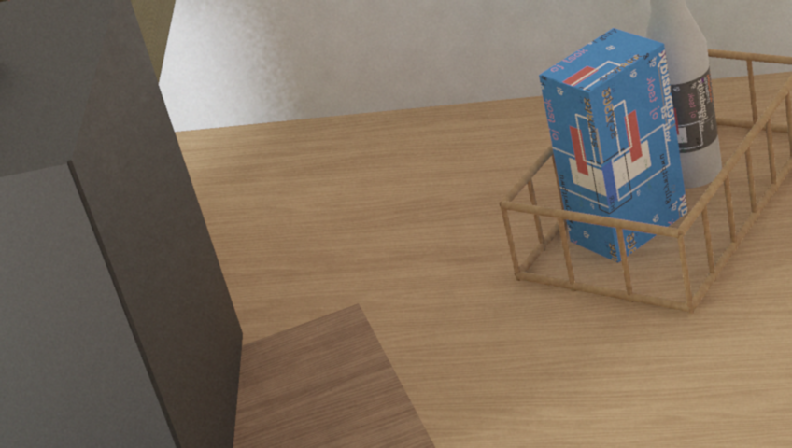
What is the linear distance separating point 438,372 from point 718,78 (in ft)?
1.685

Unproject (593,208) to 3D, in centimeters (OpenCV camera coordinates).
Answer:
(17.7, -1.4, 145.6)

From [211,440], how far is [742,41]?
725 millimetres

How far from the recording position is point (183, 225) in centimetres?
134.8

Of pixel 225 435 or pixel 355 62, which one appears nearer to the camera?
pixel 225 435

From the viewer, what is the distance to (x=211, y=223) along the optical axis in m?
1.680

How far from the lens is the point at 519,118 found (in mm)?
1723

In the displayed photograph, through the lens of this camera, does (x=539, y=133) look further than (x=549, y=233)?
Yes

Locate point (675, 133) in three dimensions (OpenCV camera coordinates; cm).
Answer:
(25.3, -8.2, 146.4)

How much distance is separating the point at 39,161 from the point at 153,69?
0.295m

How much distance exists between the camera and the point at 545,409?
4.350 ft

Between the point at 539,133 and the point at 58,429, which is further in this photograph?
the point at 539,133

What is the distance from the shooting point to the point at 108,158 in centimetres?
115.5

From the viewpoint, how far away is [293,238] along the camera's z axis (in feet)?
5.322

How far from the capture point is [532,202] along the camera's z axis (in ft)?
4.860

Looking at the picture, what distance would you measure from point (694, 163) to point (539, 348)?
0.266m

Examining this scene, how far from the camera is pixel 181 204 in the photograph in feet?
4.448

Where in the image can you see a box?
(615, 139)
